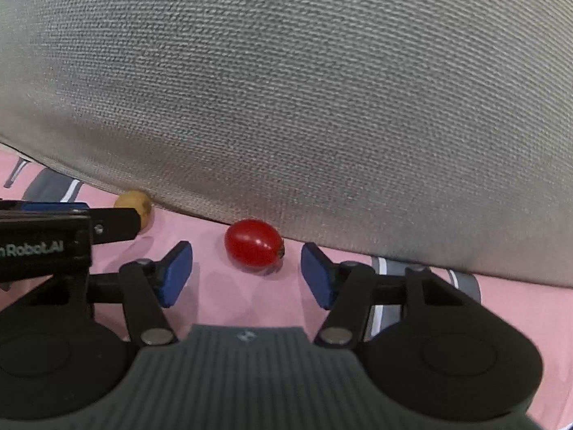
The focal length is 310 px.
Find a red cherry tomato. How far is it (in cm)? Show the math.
Position in the image: (253, 242)
Edge pixels: (225, 243), (283, 243)
Apparent span = 283 - 225 = 58 px
Physical span: about 3.2 cm
Depth = focal length * physical span / apparent span = 310 * 3.2 / 58 = 17.1 cm
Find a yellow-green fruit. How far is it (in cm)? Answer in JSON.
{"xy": [137, 200], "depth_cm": 18.4}
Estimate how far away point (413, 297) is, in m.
0.069
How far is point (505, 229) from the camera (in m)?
0.128
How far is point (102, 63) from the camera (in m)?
0.136
